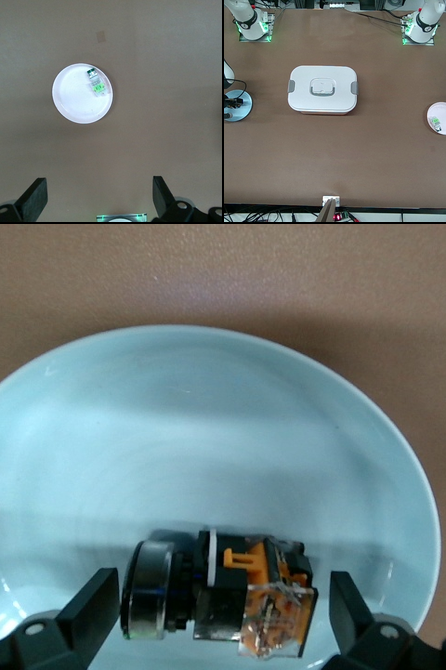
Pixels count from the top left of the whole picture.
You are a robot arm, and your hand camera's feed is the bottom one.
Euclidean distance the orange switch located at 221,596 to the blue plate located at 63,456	7.8 centimeters
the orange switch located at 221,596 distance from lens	12.3 centimeters
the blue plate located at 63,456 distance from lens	14.0 centimeters
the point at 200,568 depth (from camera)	12.8 centimeters
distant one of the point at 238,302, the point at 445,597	the point at 445,597
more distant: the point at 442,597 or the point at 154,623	the point at 442,597
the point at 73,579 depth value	16.1 centimeters
